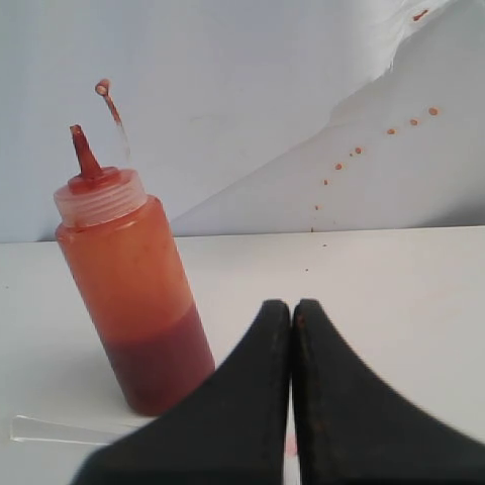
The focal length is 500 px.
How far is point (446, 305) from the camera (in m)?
0.41
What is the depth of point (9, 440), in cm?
37.2
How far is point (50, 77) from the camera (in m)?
0.59
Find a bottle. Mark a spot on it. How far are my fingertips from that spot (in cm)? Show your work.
Where the fingertips would meet: at (290, 362), depth ≈ 12.0 cm
Bottle: at (114, 234), depth ≈ 31.0 cm
Forward = object depth - fingertip depth = 31.0 - 12.0 = 19.0 cm
Right of the fingertips ≈ -10.6 cm
Down from the fingertips ≈ -2.6 cm
Distance = √(forward² + right² + down²) = √(19.0² + (-10.6)² + (-2.6)²) = 21.9 cm
